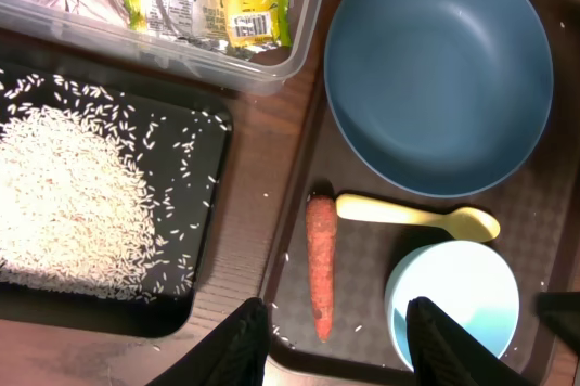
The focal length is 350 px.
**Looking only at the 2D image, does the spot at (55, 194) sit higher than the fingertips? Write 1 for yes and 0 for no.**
1

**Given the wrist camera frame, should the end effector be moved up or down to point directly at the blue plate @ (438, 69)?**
up

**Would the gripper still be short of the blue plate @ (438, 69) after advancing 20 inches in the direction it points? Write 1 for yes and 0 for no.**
0

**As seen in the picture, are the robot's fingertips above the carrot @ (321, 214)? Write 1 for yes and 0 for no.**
0

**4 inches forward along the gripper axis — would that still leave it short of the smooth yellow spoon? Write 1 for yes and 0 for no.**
1

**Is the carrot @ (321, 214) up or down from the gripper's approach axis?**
down

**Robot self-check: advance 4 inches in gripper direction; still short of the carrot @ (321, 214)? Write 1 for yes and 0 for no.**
1

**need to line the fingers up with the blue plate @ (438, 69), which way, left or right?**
right

